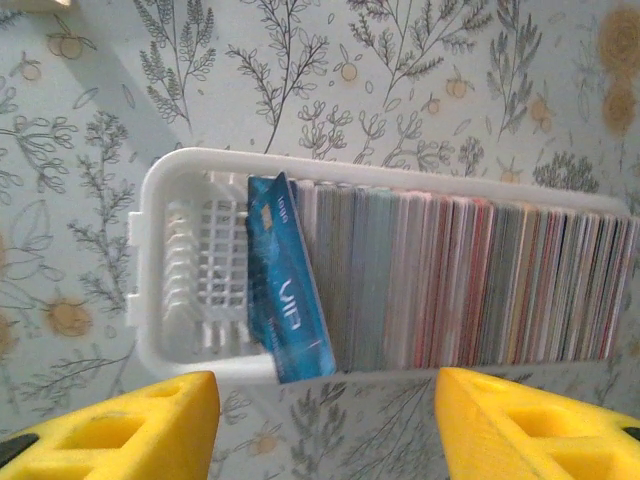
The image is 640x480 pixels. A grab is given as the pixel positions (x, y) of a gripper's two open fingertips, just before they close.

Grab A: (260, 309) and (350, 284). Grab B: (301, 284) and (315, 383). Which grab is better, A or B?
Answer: A

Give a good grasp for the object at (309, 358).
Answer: [[275, 314], [345, 309]]

